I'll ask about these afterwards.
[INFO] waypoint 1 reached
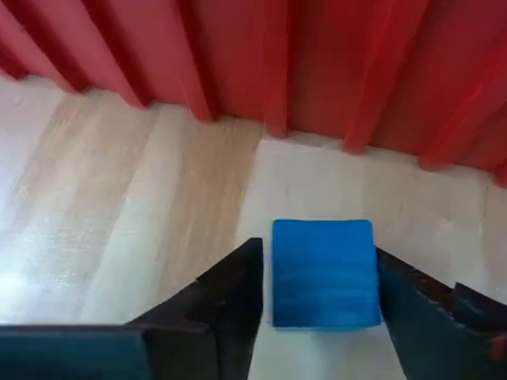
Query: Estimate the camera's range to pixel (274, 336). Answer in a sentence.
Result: From where the picture was taken, pixel (274, 336) is about 11.4 centimeters away.
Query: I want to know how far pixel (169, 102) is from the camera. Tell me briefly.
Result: Measured from the camera, pixel (169, 102) is 15.6 centimeters away.
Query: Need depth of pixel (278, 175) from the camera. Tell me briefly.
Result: In camera coordinates, pixel (278, 175) has a depth of 13.9 centimeters.
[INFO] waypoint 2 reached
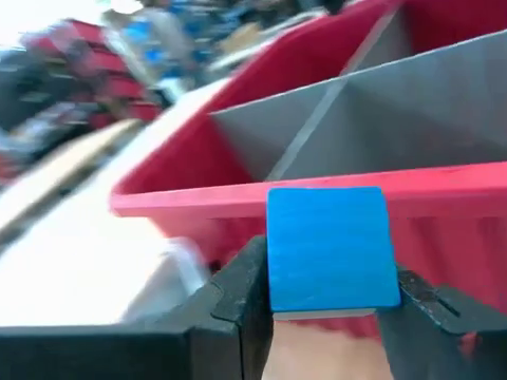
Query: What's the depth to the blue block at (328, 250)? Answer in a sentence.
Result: The blue block at (328, 250) has a depth from the camera of 7.9 centimeters.
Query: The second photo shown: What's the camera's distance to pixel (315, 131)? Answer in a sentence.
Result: By my estimate, pixel (315, 131) is 28.9 centimeters from the camera.
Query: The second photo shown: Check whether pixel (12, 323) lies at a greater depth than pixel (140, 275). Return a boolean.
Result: True
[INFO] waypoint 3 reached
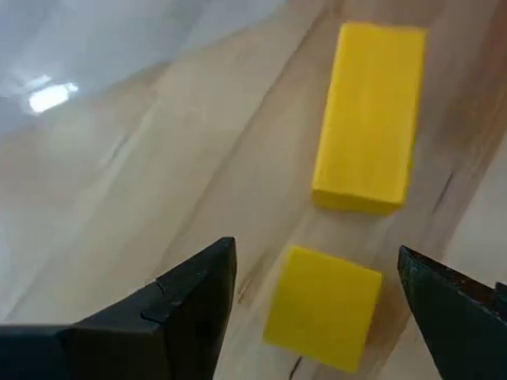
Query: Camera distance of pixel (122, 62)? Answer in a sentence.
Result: Seen from the camera, pixel (122, 62) lies at a depth of 16.2 centimeters.
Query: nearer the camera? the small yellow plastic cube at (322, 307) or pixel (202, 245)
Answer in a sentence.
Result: Between the small yellow plastic cube at (322, 307) and pixel (202, 245), the one closer to the camera is the small yellow plastic cube at (322, 307).
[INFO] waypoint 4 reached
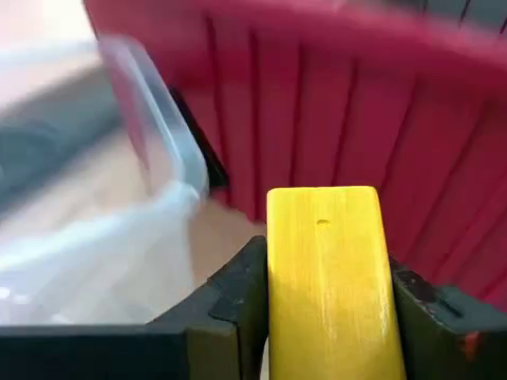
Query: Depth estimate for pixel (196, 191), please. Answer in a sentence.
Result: From where the picture was taken, pixel (196, 191) is about 15.0 centimeters away.
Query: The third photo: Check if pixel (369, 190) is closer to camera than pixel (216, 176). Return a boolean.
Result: True
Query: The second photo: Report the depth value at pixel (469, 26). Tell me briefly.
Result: The distance between the lens and pixel (469, 26) is 42.9 centimeters.
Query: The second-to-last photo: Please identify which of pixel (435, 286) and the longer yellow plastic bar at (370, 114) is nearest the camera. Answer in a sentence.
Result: Of pixel (435, 286) and the longer yellow plastic bar at (370, 114), the camera is closer to pixel (435, 286).
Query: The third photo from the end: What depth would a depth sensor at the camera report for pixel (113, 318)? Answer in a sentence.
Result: The distance from the camera to pixel (113, 318) comes out to 48.3 centimeters.
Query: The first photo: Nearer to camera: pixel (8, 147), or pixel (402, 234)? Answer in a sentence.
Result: Of pixel (8, 147) and pixel (402, 234), the lower depth value goes to pixel (402, 234).
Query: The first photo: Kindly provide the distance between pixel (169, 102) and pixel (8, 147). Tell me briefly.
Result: The distance separating pixel (169, 102) and pixel (8, 147) is roughly 6.9 centimeters.
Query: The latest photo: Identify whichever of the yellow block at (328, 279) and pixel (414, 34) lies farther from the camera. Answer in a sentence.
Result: Of the two, the yellow block at (328, 279) and pixel (414, 34), the farther is pixel (414, 34).
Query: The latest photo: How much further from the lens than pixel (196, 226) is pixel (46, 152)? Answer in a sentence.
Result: Measured from the camera, pixel (46, 152) sits behind pixel (196, 226) by 6.6 centimeters.
